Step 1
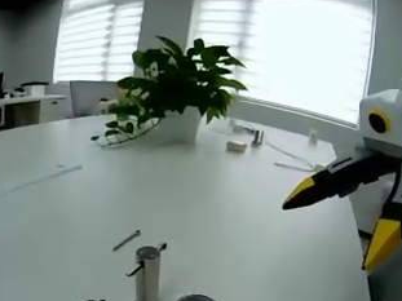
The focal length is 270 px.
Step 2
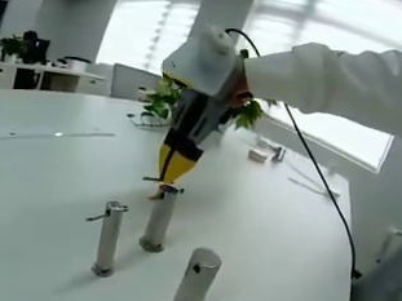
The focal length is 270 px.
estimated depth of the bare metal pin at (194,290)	0.160 m.
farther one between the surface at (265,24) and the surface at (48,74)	The surface at (48,74).
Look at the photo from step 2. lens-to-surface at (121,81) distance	1.705 m.
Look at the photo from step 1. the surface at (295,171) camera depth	0.803 m.
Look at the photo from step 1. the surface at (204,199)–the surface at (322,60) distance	2.202 m.
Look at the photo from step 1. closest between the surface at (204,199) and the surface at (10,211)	The surface at (10,211).
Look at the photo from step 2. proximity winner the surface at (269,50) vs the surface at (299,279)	The surface at (299,279).
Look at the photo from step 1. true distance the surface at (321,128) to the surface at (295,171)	1.621 m.
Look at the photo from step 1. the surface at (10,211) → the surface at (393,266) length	0.545 m.
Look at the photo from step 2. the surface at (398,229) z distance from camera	1.857 m.
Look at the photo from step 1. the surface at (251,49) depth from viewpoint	2.435 m.
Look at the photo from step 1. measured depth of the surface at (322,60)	2.177 m.
